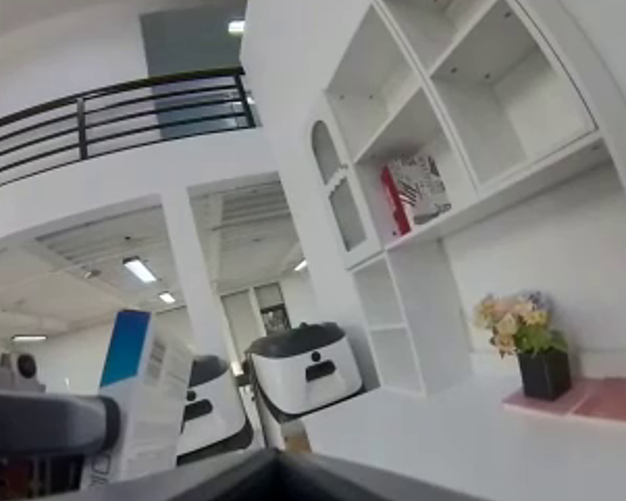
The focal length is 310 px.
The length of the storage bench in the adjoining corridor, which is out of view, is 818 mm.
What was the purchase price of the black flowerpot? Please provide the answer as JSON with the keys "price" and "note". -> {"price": null, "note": "The price cannot be determined from the photo."}
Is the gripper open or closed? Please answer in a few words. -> It cannot be determined clearly.
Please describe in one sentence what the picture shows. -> The picture shows a tilted view of a bright interior with white shelving, a desk bearing a potted arrangement of flowers, white and black machines in the background, and an upper level with a black railing.
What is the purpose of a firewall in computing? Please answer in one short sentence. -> A firewall monitors and filters network traffic according to security rules.
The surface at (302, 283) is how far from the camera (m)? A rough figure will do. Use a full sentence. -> The picture puts the surface at (302, 283) at a depth of 5.2 m.
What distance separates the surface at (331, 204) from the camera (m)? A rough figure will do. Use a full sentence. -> The surface at (331, 204) appears at a camera distance of 1.3 m.
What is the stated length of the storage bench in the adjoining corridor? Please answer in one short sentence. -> The stated length of the storage bench is 818 mm.
